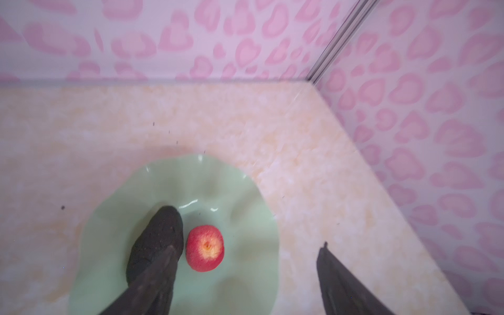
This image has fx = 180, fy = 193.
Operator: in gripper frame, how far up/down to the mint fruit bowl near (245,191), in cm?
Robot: down: 8.0 centimetres
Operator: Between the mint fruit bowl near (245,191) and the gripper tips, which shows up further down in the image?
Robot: the gripper tips
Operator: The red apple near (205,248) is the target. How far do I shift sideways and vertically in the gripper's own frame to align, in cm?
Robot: left: 4.9 centimetres, down: 10.5 centimetres
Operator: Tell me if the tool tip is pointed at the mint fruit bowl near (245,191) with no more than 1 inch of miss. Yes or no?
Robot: no
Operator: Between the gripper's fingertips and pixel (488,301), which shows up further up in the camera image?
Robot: the gripper's fingertips
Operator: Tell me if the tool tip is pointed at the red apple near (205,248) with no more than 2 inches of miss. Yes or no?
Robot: no
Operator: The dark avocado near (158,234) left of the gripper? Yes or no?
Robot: yes
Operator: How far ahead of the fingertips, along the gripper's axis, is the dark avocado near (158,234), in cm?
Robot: 9.0 centimetres
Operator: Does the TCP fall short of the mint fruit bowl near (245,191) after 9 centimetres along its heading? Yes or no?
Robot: yes
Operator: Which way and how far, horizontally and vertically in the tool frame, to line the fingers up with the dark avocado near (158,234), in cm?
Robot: left: 10.3 centimetres, down: 8.4 centimetres
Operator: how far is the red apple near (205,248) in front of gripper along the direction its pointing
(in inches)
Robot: 3.4 inches
